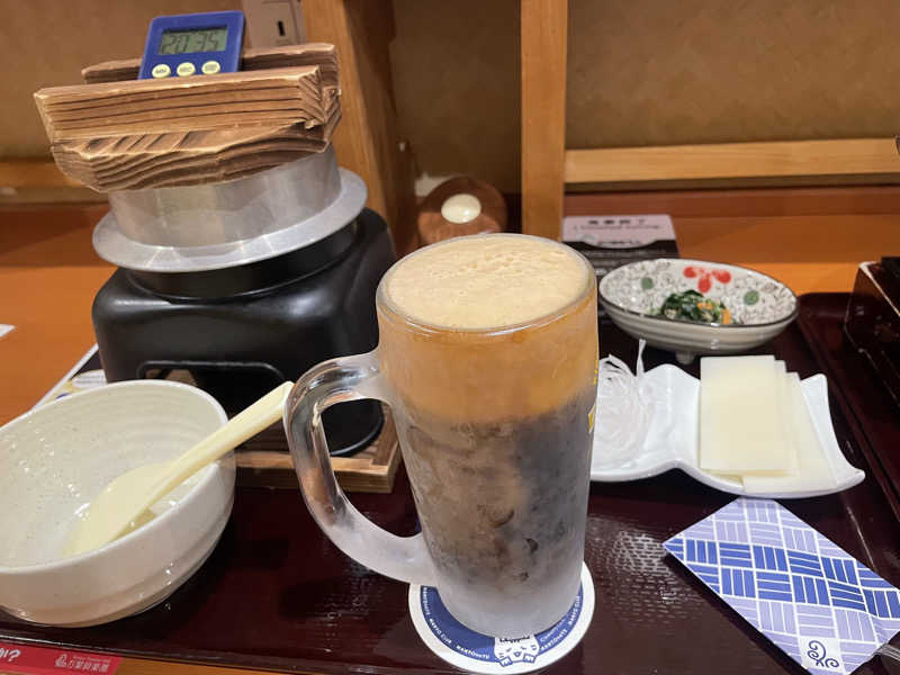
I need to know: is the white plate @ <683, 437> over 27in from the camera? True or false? false
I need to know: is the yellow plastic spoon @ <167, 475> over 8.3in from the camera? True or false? true
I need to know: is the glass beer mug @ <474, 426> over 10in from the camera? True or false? true
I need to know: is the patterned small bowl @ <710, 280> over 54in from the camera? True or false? false
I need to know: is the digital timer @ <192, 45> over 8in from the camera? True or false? true
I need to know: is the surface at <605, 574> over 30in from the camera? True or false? false
